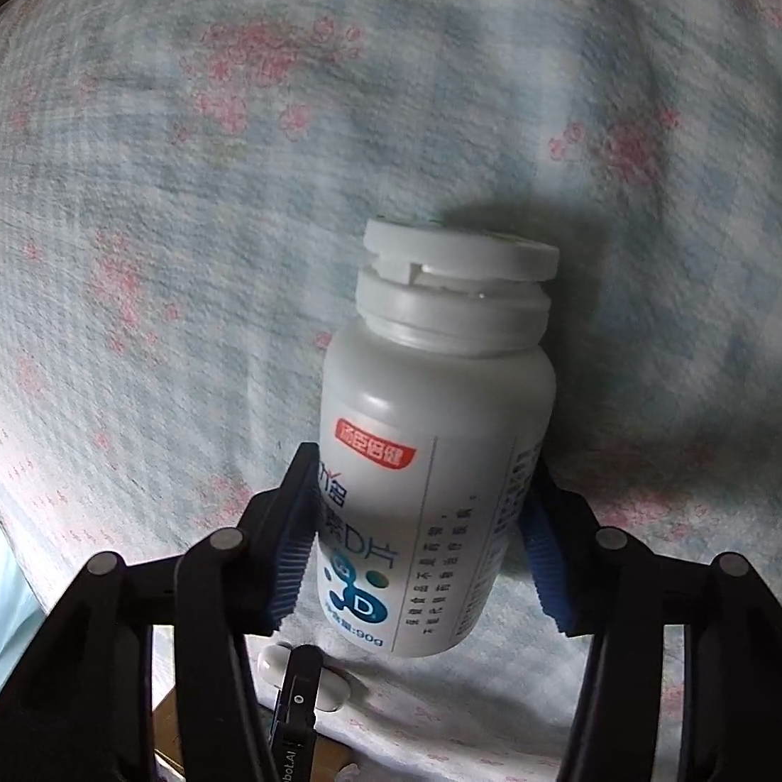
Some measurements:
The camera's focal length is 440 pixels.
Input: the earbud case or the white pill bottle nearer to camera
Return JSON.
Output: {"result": "white pill bottle"}
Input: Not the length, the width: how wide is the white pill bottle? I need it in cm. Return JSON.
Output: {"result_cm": 4.5}
